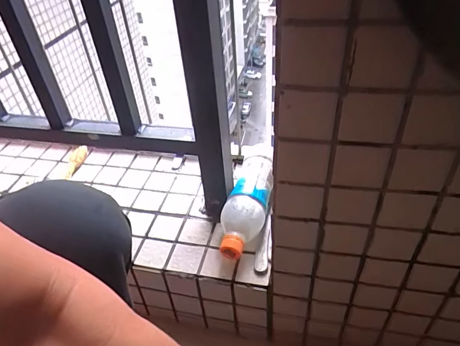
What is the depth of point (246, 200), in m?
0.513
